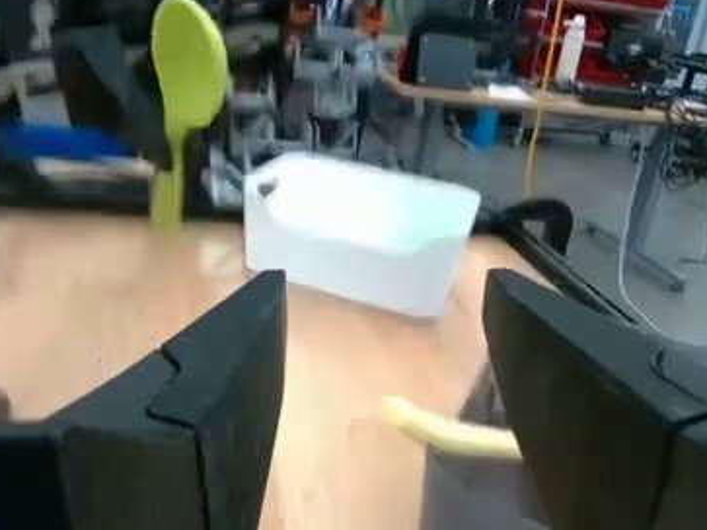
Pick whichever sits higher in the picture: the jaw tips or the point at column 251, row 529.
In the picture, the jaw tips appear higher than the point at column 251, row 529.
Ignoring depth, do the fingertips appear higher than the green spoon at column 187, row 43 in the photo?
No.
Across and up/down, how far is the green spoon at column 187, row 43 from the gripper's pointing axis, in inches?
To line the gripper up with the green spoon at column 187, row 43 in its own frame, it should move 2.6 in left and 0.8 in up.
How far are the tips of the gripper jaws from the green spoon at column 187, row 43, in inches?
Right now, the green spoon at column 187, row 43 is 6.8 in from the gripper tips.
